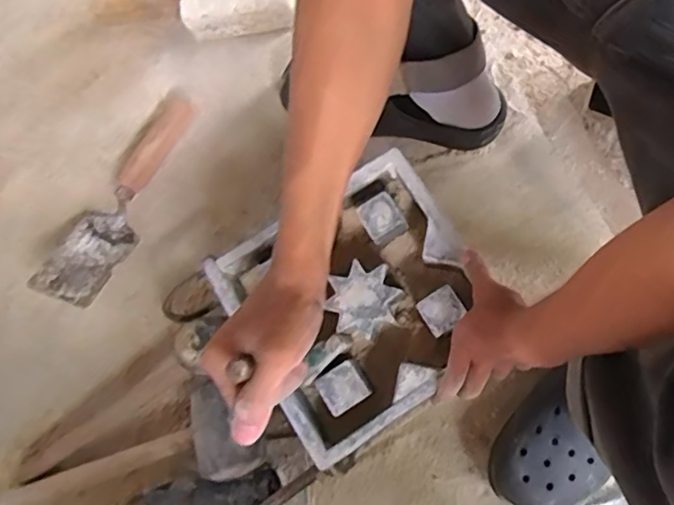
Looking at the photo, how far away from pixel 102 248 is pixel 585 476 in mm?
599

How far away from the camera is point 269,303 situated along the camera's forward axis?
0.404 metres

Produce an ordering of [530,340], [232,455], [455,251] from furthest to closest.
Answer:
[232,455]
[455,251]
[530,340]

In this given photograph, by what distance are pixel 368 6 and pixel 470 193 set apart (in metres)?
0.362

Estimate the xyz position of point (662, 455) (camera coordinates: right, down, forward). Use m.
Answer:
(0.164, 0.102, 0.266)

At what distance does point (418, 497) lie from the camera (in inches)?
25.32

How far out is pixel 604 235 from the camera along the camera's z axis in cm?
65.3

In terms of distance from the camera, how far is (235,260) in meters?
0.598

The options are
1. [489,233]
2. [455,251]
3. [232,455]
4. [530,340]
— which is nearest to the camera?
[530,340]

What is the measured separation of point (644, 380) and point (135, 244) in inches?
23.58

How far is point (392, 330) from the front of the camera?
0.598m

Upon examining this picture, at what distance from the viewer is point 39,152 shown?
31.43 inches

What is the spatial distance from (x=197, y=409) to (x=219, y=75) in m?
0.410

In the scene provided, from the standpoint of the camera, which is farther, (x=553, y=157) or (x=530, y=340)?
(x=553, y=157)

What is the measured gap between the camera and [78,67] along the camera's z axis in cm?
81.3

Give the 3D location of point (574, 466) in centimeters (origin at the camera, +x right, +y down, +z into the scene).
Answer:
(24.2, 21.8, 55.6)

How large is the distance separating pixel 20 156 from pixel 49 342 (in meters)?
0.239

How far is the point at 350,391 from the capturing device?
0.550m

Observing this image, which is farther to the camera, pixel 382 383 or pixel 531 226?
pixel 531 226

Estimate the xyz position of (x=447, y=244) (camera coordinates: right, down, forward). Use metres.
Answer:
(0.112, -0.009, 0.556)

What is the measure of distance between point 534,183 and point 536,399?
0.265 m

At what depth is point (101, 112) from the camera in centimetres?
79.2

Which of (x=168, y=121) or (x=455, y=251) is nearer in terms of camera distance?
(x=455, y=251)
